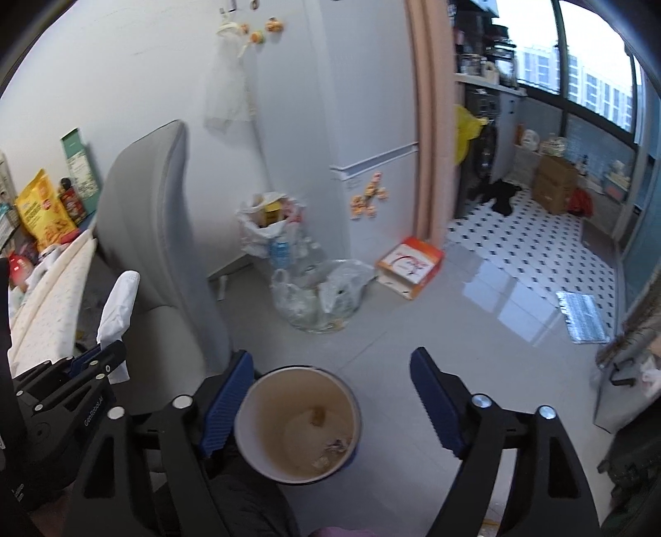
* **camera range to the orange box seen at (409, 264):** 1.08 m
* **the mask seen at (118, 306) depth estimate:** 0.16 m
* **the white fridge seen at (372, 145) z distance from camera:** 0.76 m
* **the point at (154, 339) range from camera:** 0.55 m
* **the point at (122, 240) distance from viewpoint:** 0.51 m
